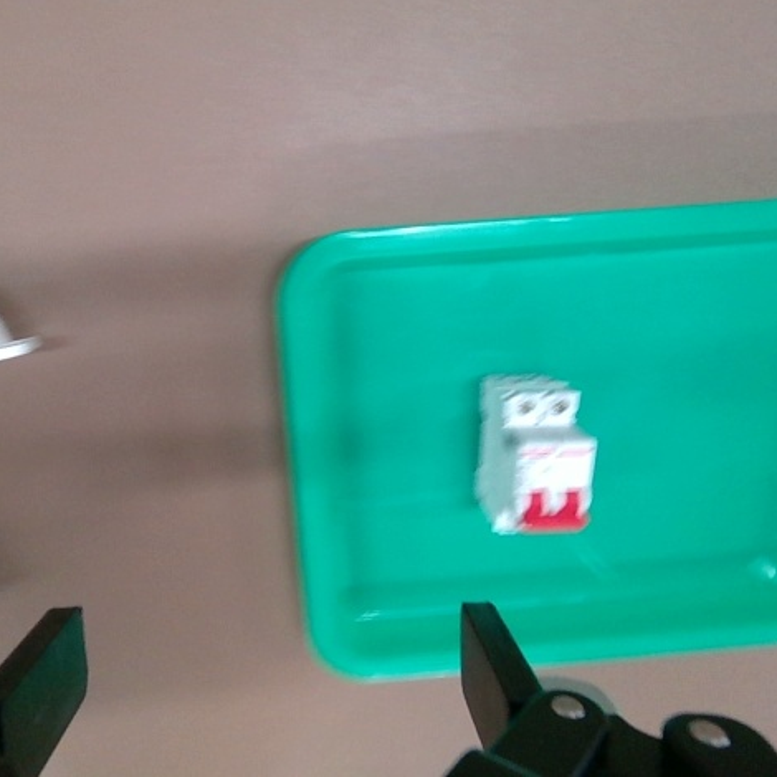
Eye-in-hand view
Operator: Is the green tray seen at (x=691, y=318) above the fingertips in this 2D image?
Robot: Yes.
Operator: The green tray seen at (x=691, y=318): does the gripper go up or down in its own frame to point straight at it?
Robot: Up.
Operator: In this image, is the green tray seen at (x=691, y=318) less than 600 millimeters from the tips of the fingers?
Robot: Yes.
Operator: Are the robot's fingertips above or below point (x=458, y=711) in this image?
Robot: Above.
